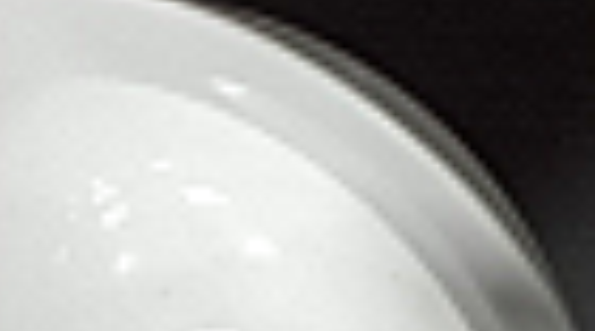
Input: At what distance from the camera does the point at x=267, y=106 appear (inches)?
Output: ~6.6 inches.
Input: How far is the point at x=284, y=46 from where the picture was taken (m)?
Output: ~0.164 metres.
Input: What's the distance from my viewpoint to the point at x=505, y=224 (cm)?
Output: ~16.5 centimetres.
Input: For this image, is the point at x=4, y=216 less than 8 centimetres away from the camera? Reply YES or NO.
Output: NO.
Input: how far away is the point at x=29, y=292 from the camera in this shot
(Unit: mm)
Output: ~187 millimetres.
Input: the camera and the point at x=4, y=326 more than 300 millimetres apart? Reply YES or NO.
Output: NO.
